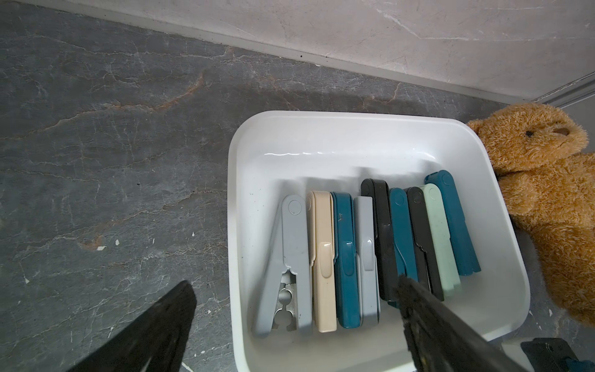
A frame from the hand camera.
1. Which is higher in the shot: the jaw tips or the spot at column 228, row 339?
the jaw tips
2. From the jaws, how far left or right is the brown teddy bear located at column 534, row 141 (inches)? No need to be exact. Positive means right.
14
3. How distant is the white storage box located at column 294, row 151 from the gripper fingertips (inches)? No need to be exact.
8
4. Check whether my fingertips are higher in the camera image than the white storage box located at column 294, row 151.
no
